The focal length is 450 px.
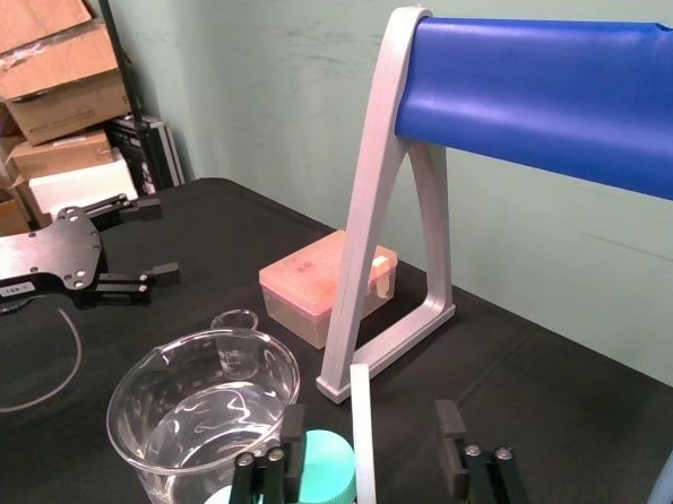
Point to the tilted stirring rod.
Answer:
(362, 450)

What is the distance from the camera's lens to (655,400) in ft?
1.112

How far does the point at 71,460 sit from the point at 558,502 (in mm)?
343

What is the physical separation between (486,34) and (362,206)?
123mm

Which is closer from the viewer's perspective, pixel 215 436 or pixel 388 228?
pixel 215 436

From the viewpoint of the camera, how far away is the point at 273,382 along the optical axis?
0.267 metres

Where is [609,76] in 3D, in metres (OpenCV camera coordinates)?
(0.122, -0.079, 0.198)

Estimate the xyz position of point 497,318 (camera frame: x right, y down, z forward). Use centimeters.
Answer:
(15.9, 6.6, 43.6)

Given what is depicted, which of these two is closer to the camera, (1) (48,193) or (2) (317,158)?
(2) (317,158)

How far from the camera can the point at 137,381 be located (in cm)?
23.9

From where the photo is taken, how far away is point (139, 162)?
5.255ft

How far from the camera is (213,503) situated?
0.556 feet

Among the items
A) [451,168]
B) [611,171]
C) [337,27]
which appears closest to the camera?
[611,171]

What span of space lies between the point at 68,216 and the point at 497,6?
0.573m

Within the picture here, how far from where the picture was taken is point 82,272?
0.326 metres

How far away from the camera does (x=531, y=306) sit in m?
0.739

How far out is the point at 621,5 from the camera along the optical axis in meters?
0.494

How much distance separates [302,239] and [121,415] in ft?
1.291
